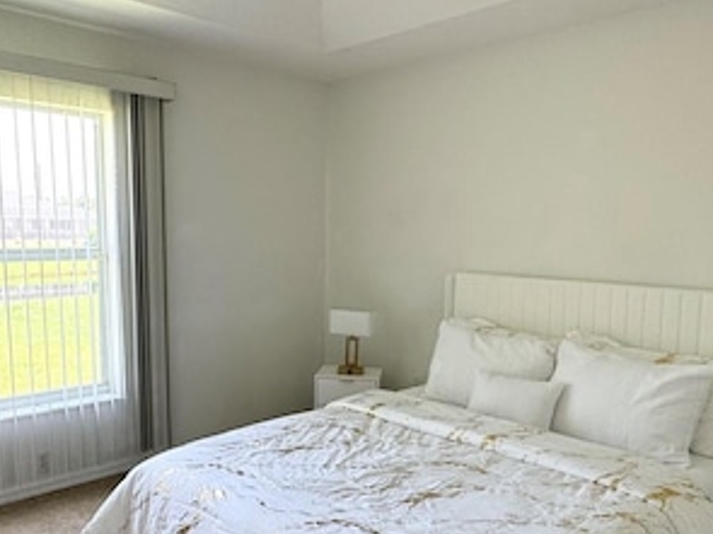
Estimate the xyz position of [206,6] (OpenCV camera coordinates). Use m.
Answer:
(-0.74, -1.26, 3.05)

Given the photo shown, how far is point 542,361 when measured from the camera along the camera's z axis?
2.98m

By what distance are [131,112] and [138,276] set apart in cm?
90

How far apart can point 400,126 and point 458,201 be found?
663 millimetres

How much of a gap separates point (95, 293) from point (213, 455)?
5.00 ft

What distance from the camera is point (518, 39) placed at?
3.47 meters

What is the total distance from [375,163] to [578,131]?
137 centimetres

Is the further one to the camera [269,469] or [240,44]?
[240,44]

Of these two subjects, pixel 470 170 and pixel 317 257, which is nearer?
pixel 470 170

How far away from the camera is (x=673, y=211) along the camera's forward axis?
9.72 feet

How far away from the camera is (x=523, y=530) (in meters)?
1.77

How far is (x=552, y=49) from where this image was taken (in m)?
3.33

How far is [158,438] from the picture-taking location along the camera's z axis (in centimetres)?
351

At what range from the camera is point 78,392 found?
330cm

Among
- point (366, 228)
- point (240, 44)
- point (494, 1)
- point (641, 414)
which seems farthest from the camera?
point (366, 228)

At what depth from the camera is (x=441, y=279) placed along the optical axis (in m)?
3.88

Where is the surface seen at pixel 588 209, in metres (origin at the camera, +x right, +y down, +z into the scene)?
(1.18, -0.28, 3.24)

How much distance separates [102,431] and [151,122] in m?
1.77

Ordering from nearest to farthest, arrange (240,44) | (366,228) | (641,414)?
(641,414) → (240,44) → (366,228)

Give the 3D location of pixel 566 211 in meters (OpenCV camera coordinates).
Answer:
(1.10, -0.28, 3.32)

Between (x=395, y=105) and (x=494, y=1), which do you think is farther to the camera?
(x=395, y=105)

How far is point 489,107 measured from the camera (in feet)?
11.8

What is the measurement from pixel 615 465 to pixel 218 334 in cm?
249
